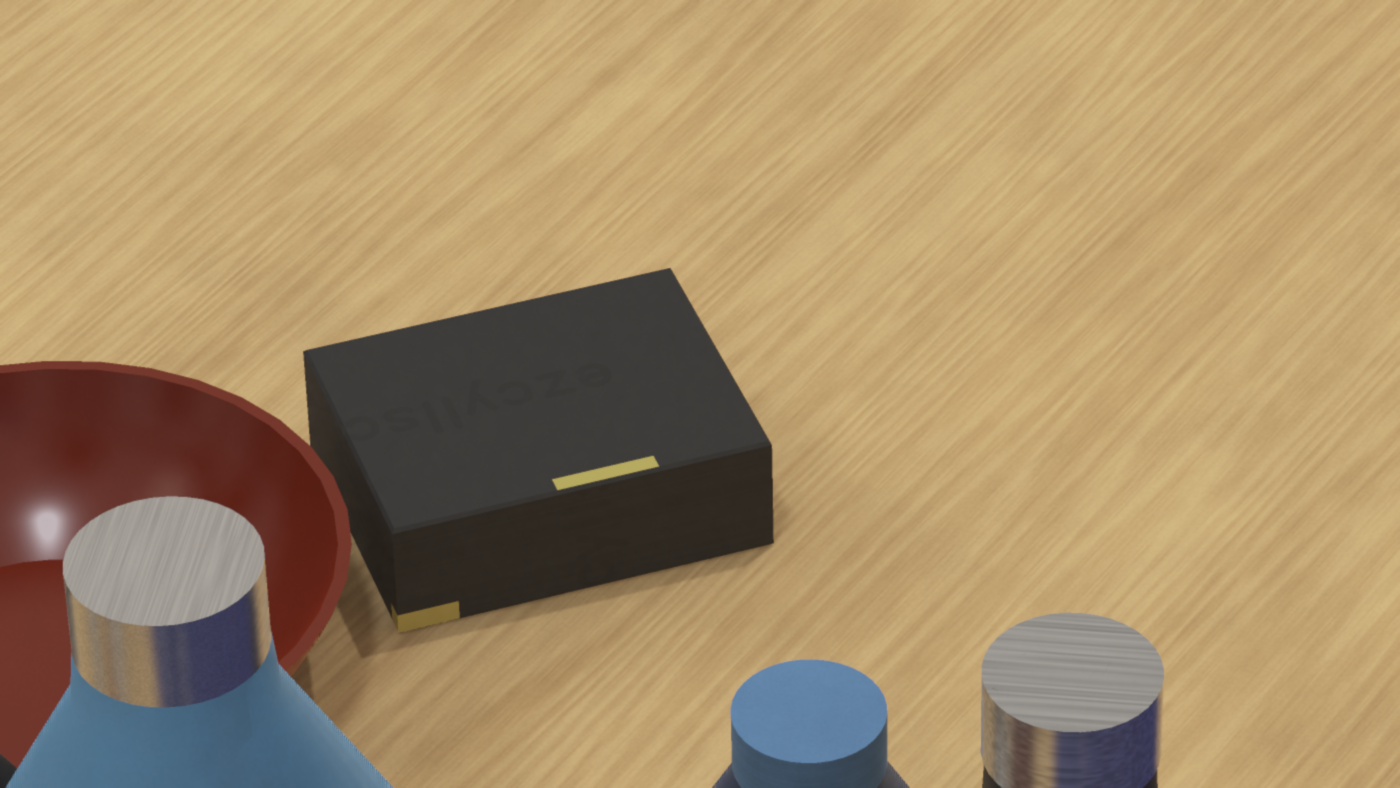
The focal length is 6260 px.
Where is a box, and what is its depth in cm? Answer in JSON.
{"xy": [539, 448], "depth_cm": 139.7}
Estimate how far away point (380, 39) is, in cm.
157.5
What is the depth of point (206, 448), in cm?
140.7
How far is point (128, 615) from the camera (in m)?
0.920
